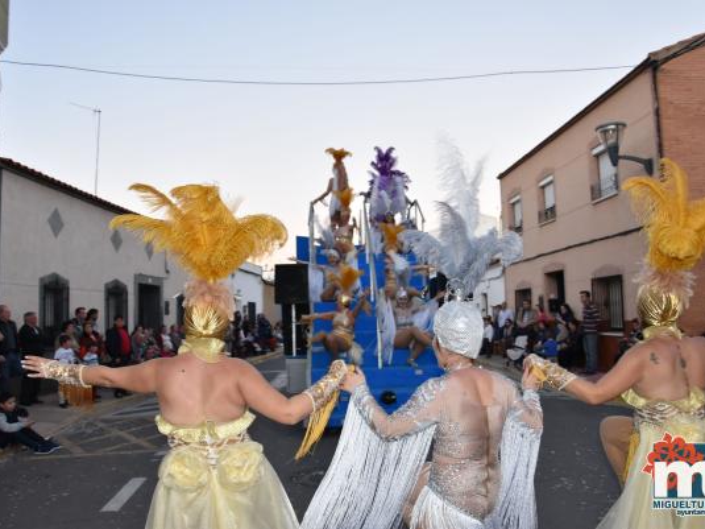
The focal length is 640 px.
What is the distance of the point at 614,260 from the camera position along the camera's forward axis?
14.9 m

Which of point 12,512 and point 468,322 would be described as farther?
point 12,512

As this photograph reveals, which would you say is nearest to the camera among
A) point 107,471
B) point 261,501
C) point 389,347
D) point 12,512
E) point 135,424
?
point 261,501

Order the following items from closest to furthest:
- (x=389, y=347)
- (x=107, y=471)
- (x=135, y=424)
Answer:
1. (x=107, y=471)
2. (x=389, y=347)
3. (x=135, y=424)

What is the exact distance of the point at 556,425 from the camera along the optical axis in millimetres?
8459

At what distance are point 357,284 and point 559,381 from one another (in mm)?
4853

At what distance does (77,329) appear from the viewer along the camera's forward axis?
1209cm

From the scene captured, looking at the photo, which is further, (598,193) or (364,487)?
(598,193)

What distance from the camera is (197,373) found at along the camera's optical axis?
115 inches

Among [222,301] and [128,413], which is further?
[128,413]

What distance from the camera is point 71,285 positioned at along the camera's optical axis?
15036mm

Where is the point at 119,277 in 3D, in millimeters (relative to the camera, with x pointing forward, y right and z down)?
(17950, -6575, 372)

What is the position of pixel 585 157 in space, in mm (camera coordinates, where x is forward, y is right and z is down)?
(16375, 5974, -2733)

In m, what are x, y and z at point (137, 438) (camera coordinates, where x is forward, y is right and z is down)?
(8.32, -2.81, 2.27)

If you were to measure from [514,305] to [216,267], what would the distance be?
2008 centimetres

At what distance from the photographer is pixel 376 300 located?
7.43 m

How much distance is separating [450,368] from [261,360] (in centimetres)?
1923

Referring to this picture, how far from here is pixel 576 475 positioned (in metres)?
6.00

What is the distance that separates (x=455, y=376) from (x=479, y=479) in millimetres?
467

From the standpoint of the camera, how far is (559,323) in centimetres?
1464

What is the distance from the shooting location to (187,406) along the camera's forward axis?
290cm

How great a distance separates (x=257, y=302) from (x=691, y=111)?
28.9 metres

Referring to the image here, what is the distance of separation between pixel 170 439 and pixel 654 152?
12.9m
